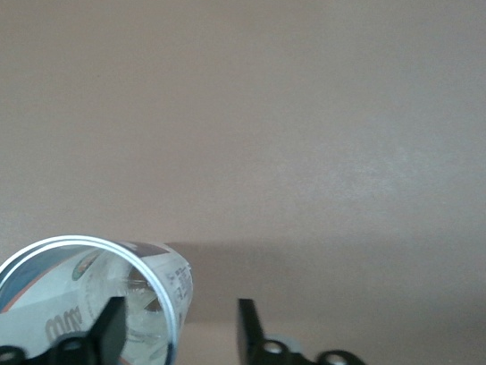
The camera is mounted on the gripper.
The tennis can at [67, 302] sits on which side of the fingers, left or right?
Left
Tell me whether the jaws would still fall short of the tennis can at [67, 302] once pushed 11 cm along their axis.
No
